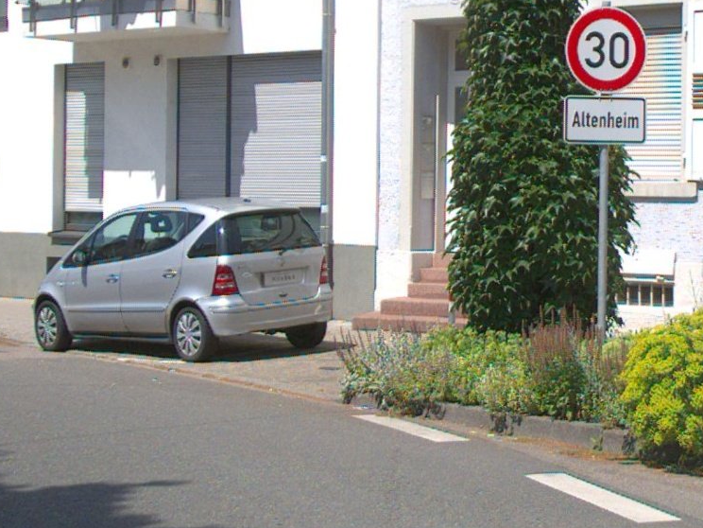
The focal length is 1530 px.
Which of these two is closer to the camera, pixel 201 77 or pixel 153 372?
pixel 153 372

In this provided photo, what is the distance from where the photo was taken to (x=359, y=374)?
1260 centimetres

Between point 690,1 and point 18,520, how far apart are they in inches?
430

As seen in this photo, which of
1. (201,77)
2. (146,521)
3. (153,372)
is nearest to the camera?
(146,521)

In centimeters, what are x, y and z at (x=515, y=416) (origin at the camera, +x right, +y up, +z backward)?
(114, -101, -1058)

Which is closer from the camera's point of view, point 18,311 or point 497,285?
point 497,285

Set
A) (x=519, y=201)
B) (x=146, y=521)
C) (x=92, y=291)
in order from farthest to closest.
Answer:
(x=92, y=291) > (x=519, y=201) > (x=146, y=521)

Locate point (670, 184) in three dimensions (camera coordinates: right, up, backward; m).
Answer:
(3.50, 0.83, -16.54)

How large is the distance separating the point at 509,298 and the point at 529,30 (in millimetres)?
1990

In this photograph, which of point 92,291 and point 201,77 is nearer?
point 92,291

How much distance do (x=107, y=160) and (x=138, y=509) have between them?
14.9m

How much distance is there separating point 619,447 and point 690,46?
25.2 ft

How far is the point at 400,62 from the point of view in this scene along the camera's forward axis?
744 inches

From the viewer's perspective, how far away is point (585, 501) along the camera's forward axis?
26.0 ft

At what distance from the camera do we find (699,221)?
16391 mm

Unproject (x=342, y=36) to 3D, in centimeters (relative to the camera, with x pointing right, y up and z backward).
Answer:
(-11, 274, -1938)

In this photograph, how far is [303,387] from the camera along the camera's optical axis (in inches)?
539

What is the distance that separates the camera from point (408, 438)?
33.9 ft

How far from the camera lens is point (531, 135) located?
11678 millimetres

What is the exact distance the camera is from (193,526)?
7.49 m

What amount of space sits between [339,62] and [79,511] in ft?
40.0

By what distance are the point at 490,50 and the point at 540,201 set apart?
4.09 feet

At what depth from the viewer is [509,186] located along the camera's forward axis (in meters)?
11.6
